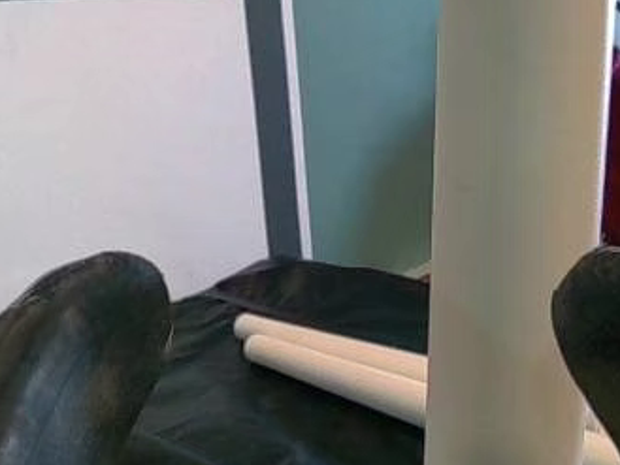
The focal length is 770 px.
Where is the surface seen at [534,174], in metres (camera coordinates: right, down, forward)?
(0.031, -0.008, 0.106)

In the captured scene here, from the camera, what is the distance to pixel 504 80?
10.4 centimetres

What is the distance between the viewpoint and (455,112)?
0.108m

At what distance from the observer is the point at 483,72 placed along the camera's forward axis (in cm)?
10.5

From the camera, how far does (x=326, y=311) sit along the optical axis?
874mm

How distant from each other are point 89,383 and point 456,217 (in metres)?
0.058

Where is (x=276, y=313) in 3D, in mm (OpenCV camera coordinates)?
(-39, 94, 885)

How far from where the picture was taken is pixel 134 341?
0.287 feet

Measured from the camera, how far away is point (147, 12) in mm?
880

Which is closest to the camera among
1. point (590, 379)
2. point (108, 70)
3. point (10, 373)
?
point (10, 373)

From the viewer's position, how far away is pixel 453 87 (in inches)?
4.24

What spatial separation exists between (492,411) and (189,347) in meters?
0.751

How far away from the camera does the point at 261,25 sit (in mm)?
1021

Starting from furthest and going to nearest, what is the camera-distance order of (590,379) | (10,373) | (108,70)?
1. (108,70)
2. (590,379)
3. (10,373)

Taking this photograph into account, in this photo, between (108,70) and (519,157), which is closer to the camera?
(519,157)

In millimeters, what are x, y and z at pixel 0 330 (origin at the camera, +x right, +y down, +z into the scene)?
(-30, 9, 73)

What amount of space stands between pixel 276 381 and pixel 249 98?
1.381 ft

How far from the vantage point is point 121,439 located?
0.084 meters

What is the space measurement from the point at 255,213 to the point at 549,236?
932 millimetres

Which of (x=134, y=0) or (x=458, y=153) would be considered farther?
(x=134, y=0)

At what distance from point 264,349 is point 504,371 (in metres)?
0.658

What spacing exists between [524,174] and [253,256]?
3.069ft

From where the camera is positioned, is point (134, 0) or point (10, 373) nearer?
point (10, 373)
